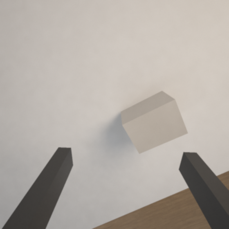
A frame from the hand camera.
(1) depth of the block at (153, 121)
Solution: 13.1 cm
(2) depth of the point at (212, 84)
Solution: 15.2 cm
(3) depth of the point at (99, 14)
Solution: 12.7 cm
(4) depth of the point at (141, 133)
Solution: 13.6 cm
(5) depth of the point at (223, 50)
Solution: 13.8 cm
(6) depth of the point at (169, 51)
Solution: 13.9 cm
